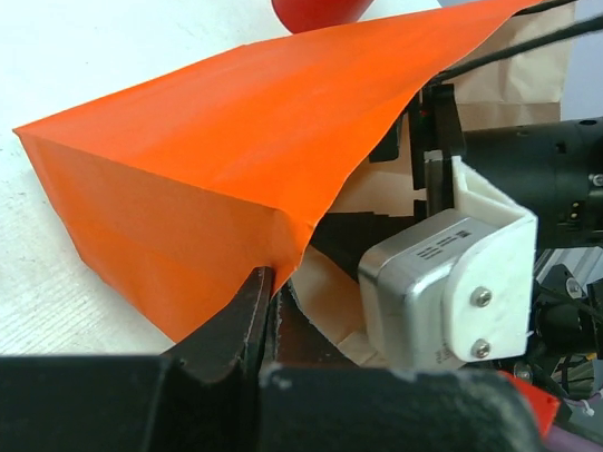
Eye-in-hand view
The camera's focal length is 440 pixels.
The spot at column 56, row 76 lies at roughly 14.6 inches from the camera.
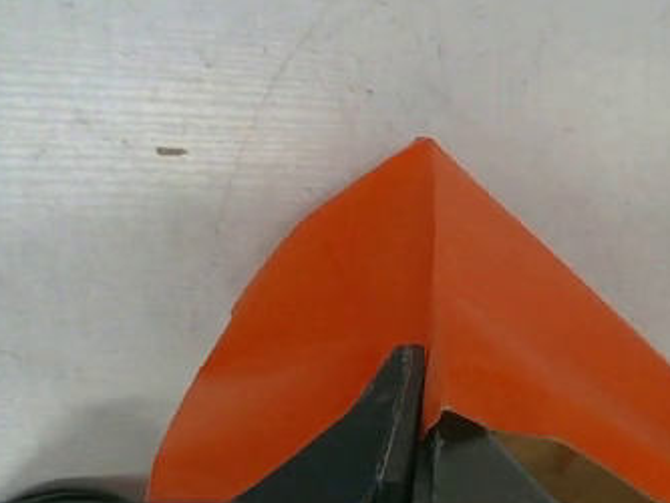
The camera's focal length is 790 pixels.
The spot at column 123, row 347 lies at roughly 14.1 inches from the camera.
